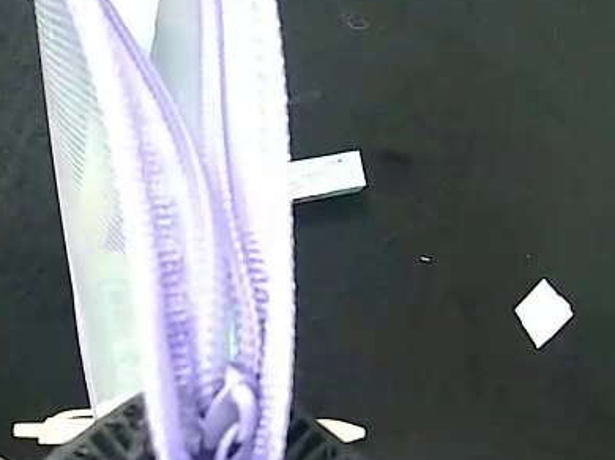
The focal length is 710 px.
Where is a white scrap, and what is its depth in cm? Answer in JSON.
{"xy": [541, 312], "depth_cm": 31.7}
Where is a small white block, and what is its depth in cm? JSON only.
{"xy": [325, 175], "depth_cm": 30.2}
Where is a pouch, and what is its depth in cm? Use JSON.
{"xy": [183, 241], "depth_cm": 11.0}
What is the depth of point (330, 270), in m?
0.31
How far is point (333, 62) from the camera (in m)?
0.32
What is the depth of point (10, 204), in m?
0.30
